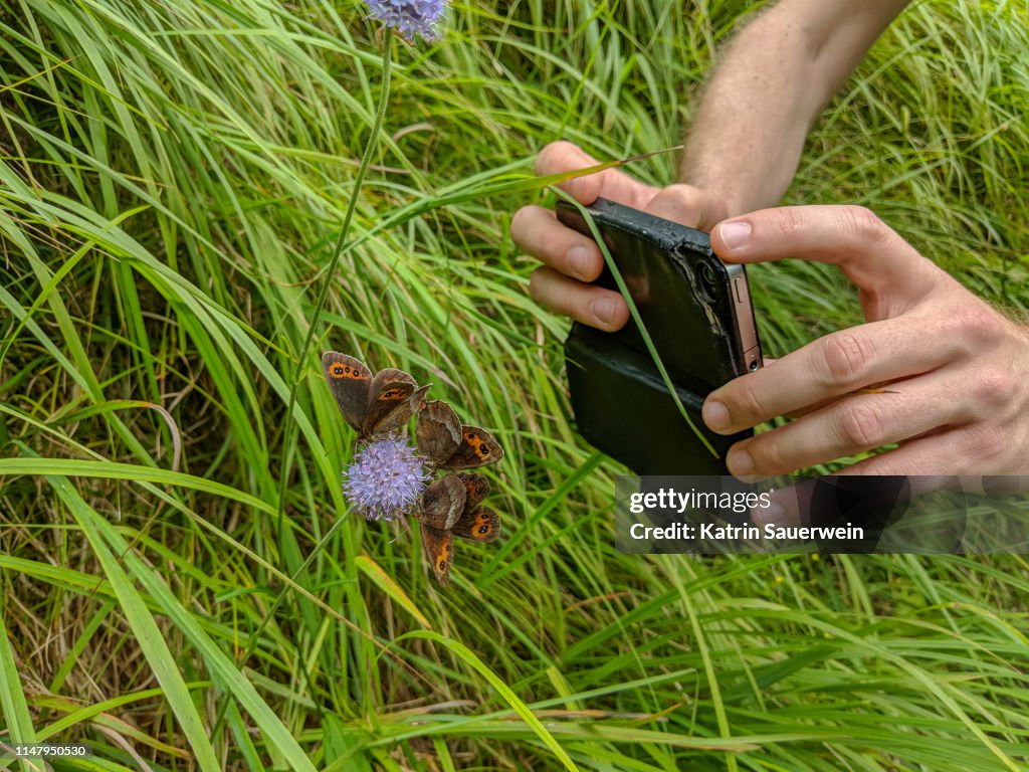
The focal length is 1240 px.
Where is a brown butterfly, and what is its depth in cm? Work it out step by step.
Position in the image: (455, 518)
Edges: (432, 571), (473, 474)
Apparent size = √((473 − 432)² + (571 − 474)²) = 105 px
Actual size ≈ 3.2 cm
Distance = focal length × actual size / apparent size = 1240 × 3.2 / 105 = 37.8 cm
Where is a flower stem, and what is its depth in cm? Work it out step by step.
Position in the image: (299, 369)
Edges: (212, 734), (387, 34)
Apparent size = √((387 − 212)² + (734 − 34)²) = 722 px
Actual size ≈ 20.0 cm
Distance = focal length × actual size / apparent size = 1240 × 20.0 / 722 = 34.3 cm
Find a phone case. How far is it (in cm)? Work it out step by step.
Position in the image: (676, 334)
Edges: (651, 216), (657, 473)
Apparent size = √((657 − 651)² + (473 − 216)²) = 257 px
Actual size ≈ 10.2 cm
Distance = focal length × actual size / apparent size = 1240 × 10.2 / 257 = 49.2 cm
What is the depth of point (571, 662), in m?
0.567
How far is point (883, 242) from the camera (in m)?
0.483
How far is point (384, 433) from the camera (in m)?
0.385
